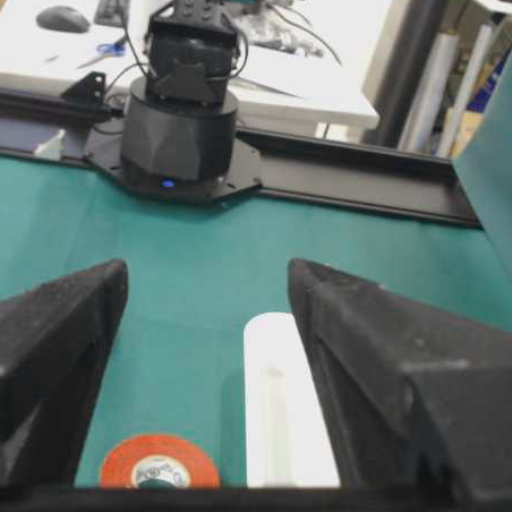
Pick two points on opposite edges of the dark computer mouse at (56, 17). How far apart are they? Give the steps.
True span ≈ 10.7 cm
Edges: (37, 16), (88, 21)
Span in pixels = √((88 - 37)² + (21 - 16)²) = 51 px
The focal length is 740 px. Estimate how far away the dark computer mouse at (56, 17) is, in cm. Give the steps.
Distance from the camera = focal length × true span / span in pixels = 740 × 10.7 / 51 = 155.3 cm
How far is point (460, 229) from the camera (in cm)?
87.1
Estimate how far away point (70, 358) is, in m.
0.096
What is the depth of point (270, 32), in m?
1.859
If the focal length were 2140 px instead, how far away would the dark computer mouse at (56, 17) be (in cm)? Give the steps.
Distance from the camera = focal length × true span / span in pixels = 2140 × 10.7 / 51 = 449.0 cm
